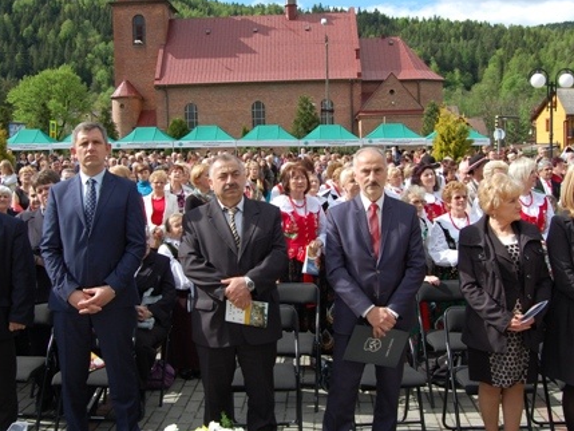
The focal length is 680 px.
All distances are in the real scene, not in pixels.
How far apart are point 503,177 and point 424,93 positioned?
187 ft

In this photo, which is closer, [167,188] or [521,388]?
[521,388]

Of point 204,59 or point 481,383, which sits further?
point 204,59

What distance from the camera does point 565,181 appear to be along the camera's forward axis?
4566mm

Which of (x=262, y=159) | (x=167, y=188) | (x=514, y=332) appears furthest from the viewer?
(x=262, y=159)

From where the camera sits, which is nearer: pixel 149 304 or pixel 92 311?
pixel 92 311

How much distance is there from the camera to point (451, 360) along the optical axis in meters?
5.07

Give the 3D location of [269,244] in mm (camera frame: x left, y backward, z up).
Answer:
(113, -4415, -186)

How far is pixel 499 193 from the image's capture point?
4.19m

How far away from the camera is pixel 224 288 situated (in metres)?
4.26

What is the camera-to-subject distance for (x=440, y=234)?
6.35m

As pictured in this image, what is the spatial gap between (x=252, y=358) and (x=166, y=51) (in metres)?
56.9

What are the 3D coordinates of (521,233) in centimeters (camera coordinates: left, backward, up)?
(-147, -427, -11)

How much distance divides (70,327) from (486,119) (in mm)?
79118

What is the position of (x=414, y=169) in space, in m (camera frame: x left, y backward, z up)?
(-2.00, -10.66, 0.73)

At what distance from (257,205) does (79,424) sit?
1924 mm

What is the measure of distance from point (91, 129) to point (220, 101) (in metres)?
54.9

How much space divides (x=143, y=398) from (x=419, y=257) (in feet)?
8.74

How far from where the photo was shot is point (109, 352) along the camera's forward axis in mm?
4497

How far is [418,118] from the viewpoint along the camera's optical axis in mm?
57838

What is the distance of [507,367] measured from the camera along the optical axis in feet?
14.0

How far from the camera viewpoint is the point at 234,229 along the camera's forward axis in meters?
4.39

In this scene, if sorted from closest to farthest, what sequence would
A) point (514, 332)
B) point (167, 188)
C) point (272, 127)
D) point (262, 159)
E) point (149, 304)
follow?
point (514, 332) < point (149, 304) < point (167, 188) < point (262, 159) < point (272, 127)
